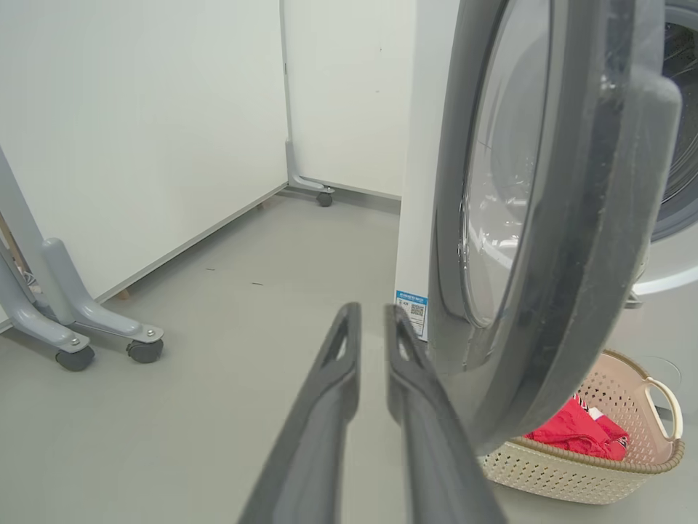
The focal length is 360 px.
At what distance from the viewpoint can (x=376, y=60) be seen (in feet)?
3.37

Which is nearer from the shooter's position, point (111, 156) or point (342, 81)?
point (111, 156)

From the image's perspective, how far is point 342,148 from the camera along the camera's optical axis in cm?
121.5

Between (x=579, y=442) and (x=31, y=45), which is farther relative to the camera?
(x=31, y=45)

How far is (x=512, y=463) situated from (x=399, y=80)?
3.228ft

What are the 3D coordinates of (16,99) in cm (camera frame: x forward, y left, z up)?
(62.0, 55.5, 27.2)

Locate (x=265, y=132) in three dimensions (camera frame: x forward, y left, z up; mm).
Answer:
(1180, 265, 414)

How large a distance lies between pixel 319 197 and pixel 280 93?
0.35 meters

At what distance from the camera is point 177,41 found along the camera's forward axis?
0.85 meters

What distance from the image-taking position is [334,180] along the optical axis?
50.87 inches

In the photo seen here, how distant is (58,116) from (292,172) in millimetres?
743

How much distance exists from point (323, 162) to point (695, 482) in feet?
4.08

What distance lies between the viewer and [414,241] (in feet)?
1.91

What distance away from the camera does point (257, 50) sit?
1.06 metres

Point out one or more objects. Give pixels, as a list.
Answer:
- door (567, 219)

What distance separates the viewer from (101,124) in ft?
2.48

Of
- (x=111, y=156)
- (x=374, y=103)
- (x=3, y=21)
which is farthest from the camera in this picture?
(x=374, y=103)

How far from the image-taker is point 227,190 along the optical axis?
3.573ft
